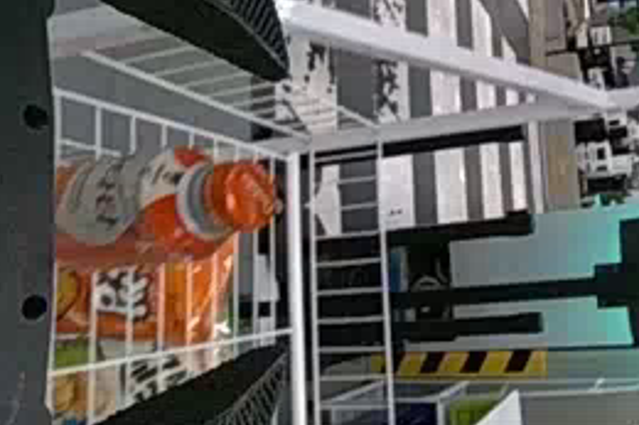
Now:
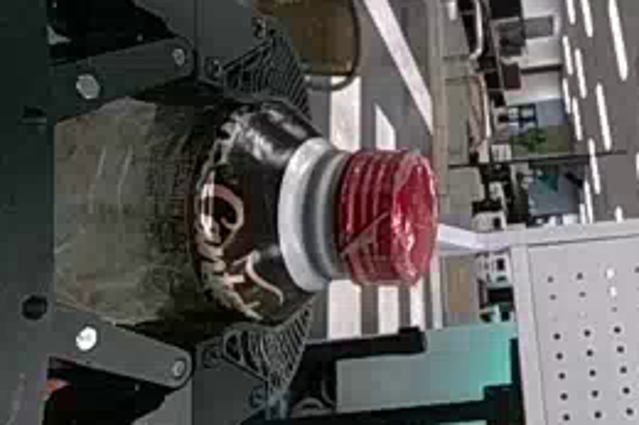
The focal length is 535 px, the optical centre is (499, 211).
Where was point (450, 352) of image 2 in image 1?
[559, 234]
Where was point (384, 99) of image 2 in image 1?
out of view
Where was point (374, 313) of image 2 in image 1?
[479, 202]
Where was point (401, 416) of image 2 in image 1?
[512, 292]
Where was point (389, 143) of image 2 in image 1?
[485, 32]
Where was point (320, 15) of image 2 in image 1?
out of view
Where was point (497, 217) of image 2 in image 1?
hidden
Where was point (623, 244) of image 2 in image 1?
out of view
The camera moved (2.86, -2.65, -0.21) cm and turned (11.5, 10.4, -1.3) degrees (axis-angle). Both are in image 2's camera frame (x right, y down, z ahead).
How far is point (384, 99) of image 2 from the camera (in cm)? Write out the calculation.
In image 1: out of view, so can't triangulate
Depth ≈ 514.1 cm
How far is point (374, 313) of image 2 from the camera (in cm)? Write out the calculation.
In image 1: (479, 202)
Lens distortion: small
With the camera's turn undone = (479, 202) rotated by (-11.5, -10.4, 1.3) degrees = (377, 310)
Shift in x = 377 − 374 = 3 px, too small to triangulate
Depth ≈ 411.6 cm
